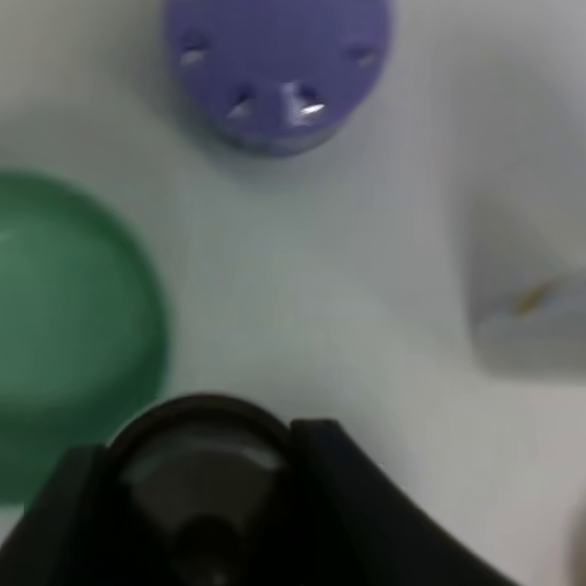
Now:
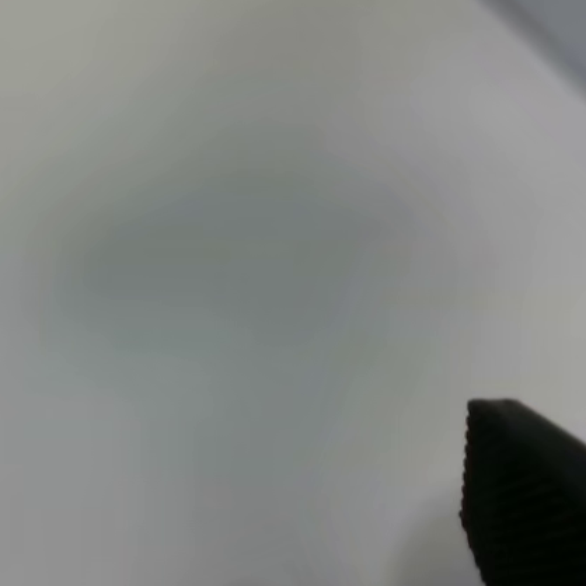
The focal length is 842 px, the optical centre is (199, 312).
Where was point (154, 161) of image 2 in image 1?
out of view
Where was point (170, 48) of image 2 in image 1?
out of view
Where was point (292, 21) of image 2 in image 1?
out of view
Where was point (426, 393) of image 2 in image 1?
out of view
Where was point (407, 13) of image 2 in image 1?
out of view
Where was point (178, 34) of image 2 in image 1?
out of view
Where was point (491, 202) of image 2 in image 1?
out of view
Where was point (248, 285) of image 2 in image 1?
out of view
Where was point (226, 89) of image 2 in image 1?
out of view
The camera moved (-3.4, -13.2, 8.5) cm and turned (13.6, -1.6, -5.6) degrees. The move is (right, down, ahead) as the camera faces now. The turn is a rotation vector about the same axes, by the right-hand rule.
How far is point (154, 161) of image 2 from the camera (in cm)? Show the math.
Same point in image 1: out of view, so can't triangulate
Depth ≈ 32.7 cm
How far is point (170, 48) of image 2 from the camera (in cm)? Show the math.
Same point in image 1: out of view, so can't triangulate
Depth ≈ 34.4 cm
